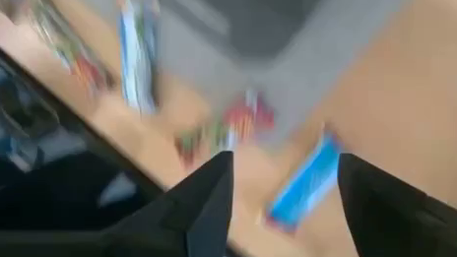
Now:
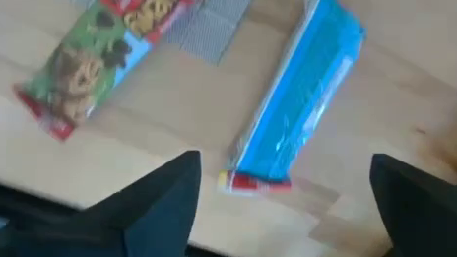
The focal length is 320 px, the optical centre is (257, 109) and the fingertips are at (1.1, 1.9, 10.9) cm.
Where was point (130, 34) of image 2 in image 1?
[230, 130]
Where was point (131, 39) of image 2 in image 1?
[230, 132]
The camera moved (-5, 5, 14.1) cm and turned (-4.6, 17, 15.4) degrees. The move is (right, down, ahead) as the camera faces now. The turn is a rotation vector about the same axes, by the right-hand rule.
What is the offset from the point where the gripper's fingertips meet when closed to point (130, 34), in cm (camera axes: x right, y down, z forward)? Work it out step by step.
Match in image 1: (230, 130)
Lens distortion: small
With the camera's turn undone = (230, 130) rotated by (4.6, -17, -15.4) degrees = (134, 125)
Disparity in y = 125 - 34 = 91 px
Pixels from centre = 125 - 109 = 16 px
Depth = (focal length * move down - pixels from centre * move ahead) / disparity = (320 * 5 - 16 * 14.1) / 91 = (1600 - 225.6) / 91 = 1374.4 / 91 = 15.1 cm
Right of the camera = (x - centre x) * depth / focal length = (130 - 257) * 15.1 / 320 = -6.0 cm
Down from the camera = (y - centre y) * depth / focal length = (34 - 109) * 15.1 / 320 = -3.5 cm
Offset = (right, down, depth) - fingertips = (-6.0, -3.5, 15.1) - (1.1, 1.9, 10.9) = (-7.1, -5.4, 4.2) cm
Between the fingers? no
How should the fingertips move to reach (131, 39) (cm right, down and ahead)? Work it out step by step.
Match in image 1: (230, 132)
Lens distortion: small
With the camera's turn undone = (230, 132) rotated by (4.6, -17, -15.4) degrees = (135, 127)
Disparity in y = 127 - 39 = 88 px
Pixels from centre = 127 - 109 = 18 px
Depth = (focal length * move down - pixels from centre * move ahead) / disparity = (320 * 5 - 18 * 14.1) / 88 = (1600 - 253.8) / 88 = 1346.2 / 88 = 15.3 cm
Right of the camera = (x - centre x) * depth / focal length = (131 - 257) * 15.3 / 320 = -6.0 cm
Down from the camera = (y - centre y) * depth / focal length = (39 - 109) * 15.3 / 320 = -3.3 cm
Offset = (right, down, depth) - fingertips = (-6.0, -3.3, 15.3) - (1.1, 1.9, 10.9) = (-7.1, -5.2, 4.4) cm
Between the fingers? no
